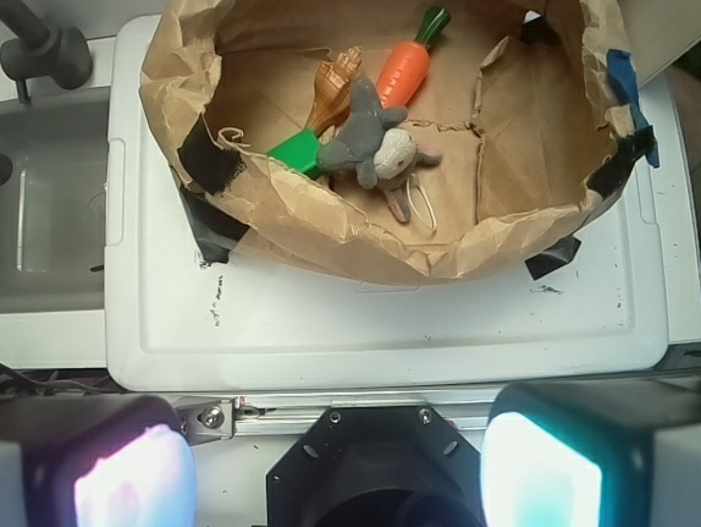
Can you tell me which is farther away, the surface at x=269, y=38 or the gray sink at x=26, y=201?

the gray sink at x=26, y=201

The surface at x=292, y=345 is how far from the surface at x=65, y=385?

196mm

i need the depth for the white counter at x=379, y=334

282mm

Using depth, how far is the white counter at x=379, y=334 from the gray sink at x=26, y=201?

379mm

If I'm looking through this camera, how far away is the surface at x=292, y=345?

280mm

Please report the distance between the lens and the surface at x=128, y=190.

292mm

How far does the surface at x=88, y=352 lie from the point of view of this shot?

298mm

Guess how far the surface at x=443, y=371 is from the lens.

280mm

